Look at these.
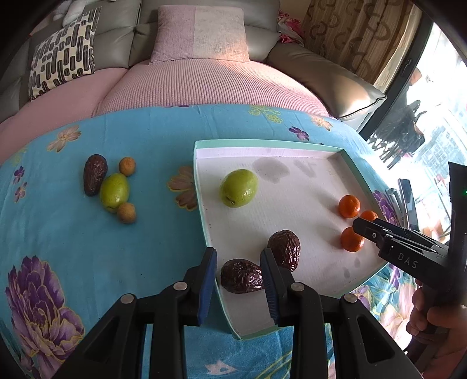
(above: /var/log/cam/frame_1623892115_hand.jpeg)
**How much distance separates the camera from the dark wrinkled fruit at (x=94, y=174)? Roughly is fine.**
176 millimeters.

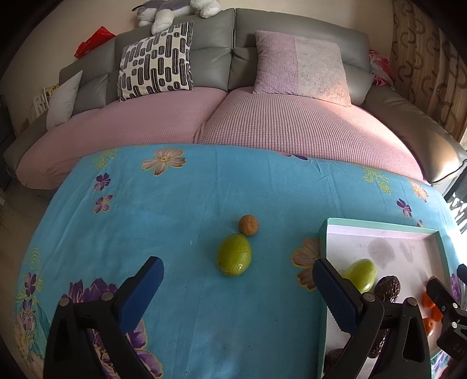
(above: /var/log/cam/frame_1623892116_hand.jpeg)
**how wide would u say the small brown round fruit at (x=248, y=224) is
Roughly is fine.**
25 millimeters.

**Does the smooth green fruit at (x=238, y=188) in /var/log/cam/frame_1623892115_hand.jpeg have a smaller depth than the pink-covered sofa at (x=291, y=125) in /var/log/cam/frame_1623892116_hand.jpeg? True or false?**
True.

